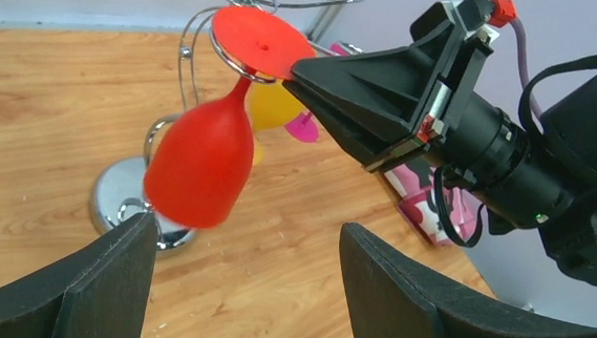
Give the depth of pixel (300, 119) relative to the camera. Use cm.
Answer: 84.9 cm
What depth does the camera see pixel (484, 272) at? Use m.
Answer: 0.913 m
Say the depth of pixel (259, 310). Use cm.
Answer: 56.9 cm
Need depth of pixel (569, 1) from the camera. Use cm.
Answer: 75.1 cm
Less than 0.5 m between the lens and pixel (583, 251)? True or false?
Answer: True
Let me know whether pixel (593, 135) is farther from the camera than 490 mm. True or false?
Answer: False
